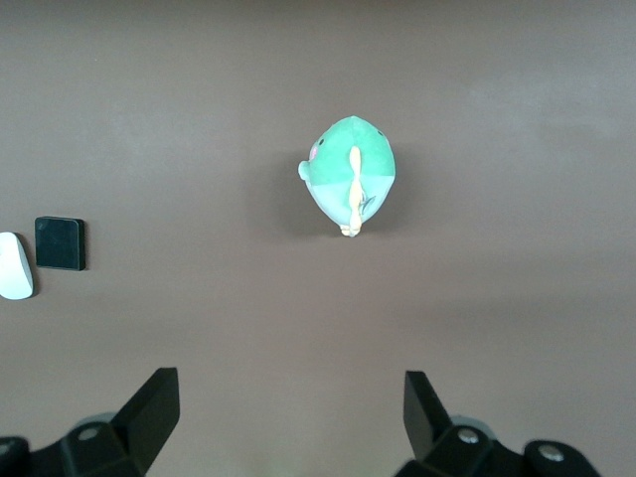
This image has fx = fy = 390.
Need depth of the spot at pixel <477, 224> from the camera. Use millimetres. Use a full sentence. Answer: From the lens, the spot at pixel <477, 224> is about 613 millimetres away.
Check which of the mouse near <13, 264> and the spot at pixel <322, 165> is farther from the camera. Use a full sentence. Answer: Of the two, the mouse near <13, 264> and the spot at pixel <322, 165>, the farther is the mouse near <13, 264>.
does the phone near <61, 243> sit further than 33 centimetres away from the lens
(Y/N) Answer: Y
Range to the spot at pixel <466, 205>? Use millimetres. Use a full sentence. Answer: The z-distance from the camera to the spot at pixel <466, 205> is 609 millimetres.
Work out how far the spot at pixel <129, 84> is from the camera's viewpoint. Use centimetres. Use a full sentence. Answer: Relative to the camera, the spot at pixel <129, 84> sits at a depth of 59.4 centimetres.
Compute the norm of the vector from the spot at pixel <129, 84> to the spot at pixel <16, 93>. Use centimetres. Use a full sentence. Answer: A straight line from the spot at pixel <129, 84> to the spot at pixel <16, 93> would be 18.2 centimetres long.
